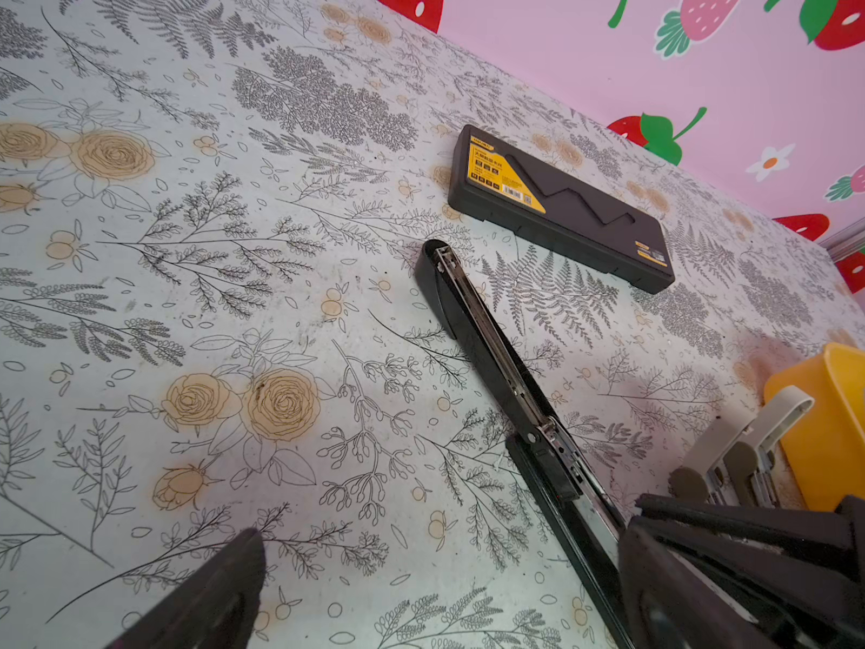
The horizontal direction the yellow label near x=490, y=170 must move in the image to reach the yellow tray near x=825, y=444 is right.
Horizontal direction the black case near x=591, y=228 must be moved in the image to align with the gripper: left.
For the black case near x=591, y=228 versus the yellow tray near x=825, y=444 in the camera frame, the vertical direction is up.
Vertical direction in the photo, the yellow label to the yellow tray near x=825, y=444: down.
